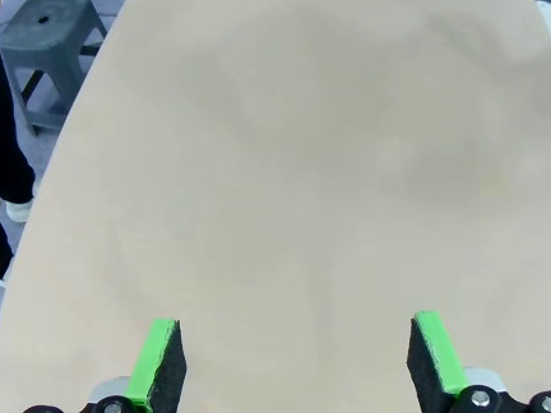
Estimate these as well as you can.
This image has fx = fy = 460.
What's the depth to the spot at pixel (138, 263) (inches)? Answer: 15.5 in.
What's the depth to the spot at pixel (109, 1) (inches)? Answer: 73.7 in.
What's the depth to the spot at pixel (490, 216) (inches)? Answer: 16.7 in.
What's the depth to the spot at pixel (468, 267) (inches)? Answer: 15.7 in.
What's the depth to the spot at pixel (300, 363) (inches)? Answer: 14.1 in.
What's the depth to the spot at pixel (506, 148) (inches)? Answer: 18.3 in.
